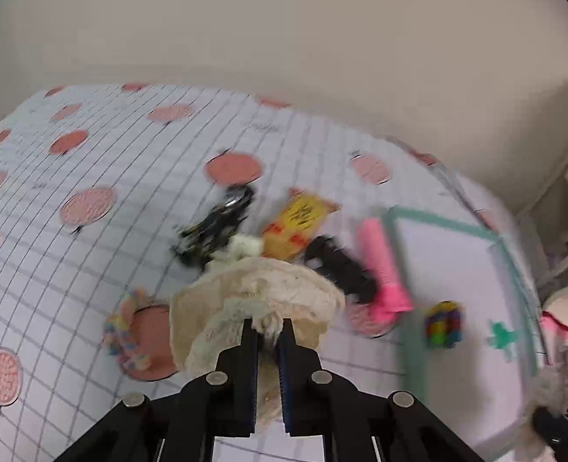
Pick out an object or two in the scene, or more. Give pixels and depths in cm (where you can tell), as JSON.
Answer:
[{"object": "grid-patterned worktop", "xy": [48, 220], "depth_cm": 22.2}, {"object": "cream lace cloth", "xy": [260, 294]}]

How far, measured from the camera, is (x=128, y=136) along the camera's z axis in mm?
331

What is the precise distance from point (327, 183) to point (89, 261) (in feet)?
0.937

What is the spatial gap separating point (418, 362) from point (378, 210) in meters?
0.192

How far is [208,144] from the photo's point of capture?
0.339 meters

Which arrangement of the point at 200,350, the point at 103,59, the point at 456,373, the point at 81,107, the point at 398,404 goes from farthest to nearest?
the point at 103,59
the point at 81,107
the point at 456,373
the point at 200,350
the point at 398,404

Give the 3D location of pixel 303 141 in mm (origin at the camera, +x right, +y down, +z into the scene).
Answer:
(30, -132, 381)

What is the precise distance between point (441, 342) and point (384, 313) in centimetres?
6.6

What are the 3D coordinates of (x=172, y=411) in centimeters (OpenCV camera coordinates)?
(-3.1, 5.1, 5.8)

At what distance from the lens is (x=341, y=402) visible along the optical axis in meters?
0.062

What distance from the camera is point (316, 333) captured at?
4.91 inches

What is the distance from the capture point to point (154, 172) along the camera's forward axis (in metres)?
0.292

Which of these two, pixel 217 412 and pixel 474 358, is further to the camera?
pixel 474 358

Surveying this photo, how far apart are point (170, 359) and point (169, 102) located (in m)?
0.414

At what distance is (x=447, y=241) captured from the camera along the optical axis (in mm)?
316

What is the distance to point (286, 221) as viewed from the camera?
0.246 metres

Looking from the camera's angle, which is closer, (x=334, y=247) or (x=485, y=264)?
(x=334, y=247)

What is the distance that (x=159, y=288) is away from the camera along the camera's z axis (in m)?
0.209
